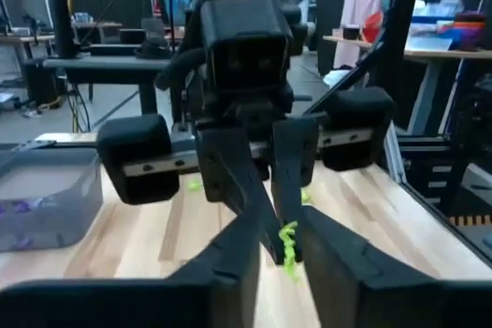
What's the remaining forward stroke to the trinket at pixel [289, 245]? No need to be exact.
Measured along the approach axis, the fingertips are short of the trinket at pixel [289, 245] by 2 centimeters.
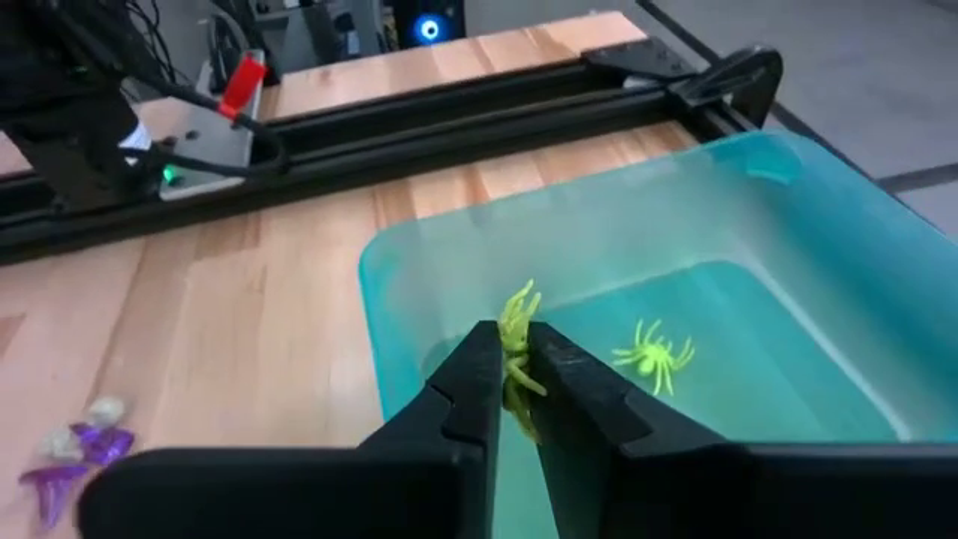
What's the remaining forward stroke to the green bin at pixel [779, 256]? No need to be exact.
Measured along the approach axis, the fingertips are short of the green bin at pixel [779, 256] by 12 centimeters.
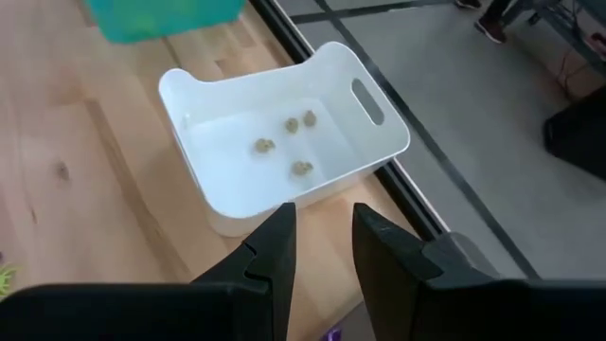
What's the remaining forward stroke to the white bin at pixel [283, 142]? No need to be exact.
Measured along the approach axis, the fingertips are short of the white bin at pixel [283, 142] by 23 centimeters.
